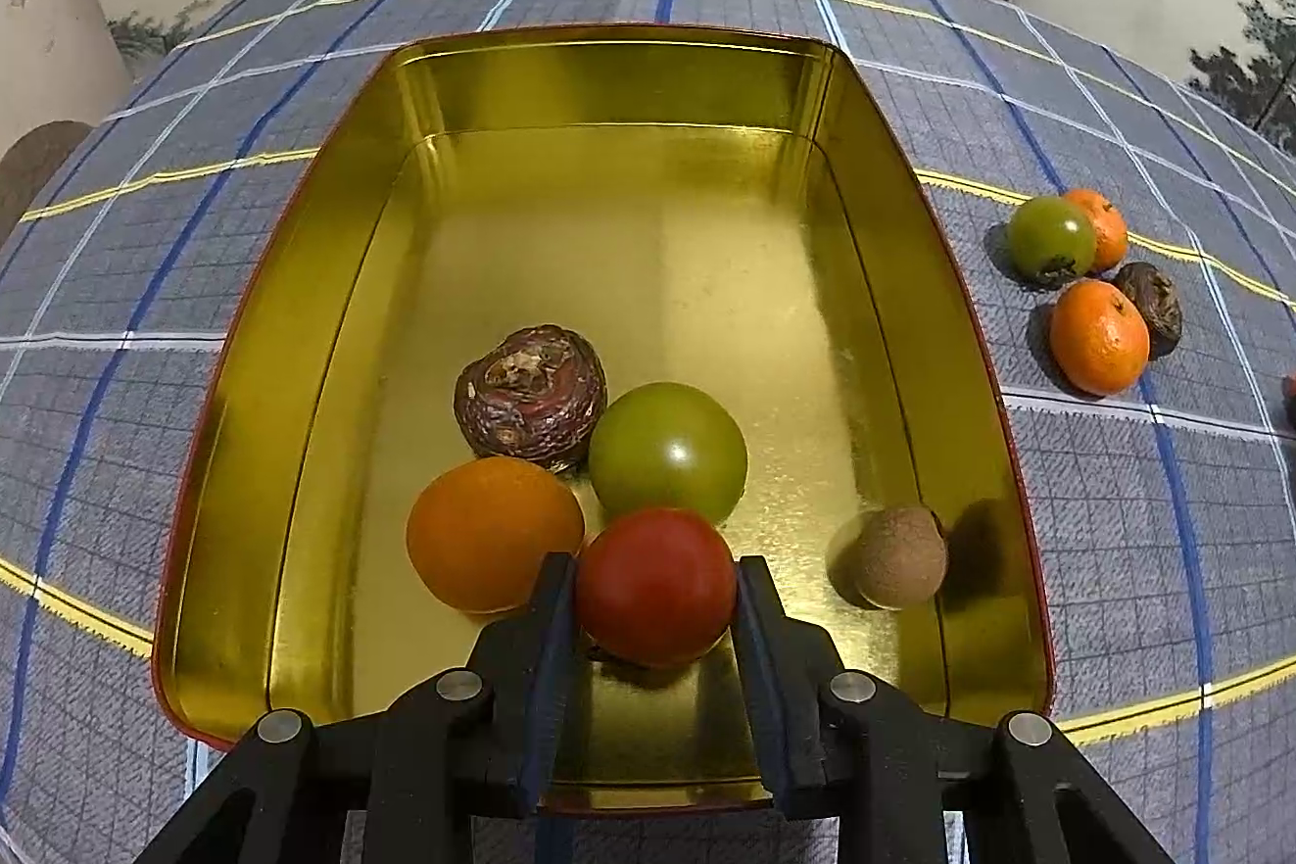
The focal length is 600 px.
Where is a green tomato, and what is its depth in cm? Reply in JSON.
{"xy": [669, 453], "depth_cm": 12.4}
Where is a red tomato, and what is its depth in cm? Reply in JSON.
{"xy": [653, 585], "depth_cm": 10.0}
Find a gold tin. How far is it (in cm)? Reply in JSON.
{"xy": [608, 83], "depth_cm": 21.0}
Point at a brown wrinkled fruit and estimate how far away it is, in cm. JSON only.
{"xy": [531, 394], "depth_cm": 13.9}
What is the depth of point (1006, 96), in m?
0.276
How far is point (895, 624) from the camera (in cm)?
13.6
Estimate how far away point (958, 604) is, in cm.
12.3
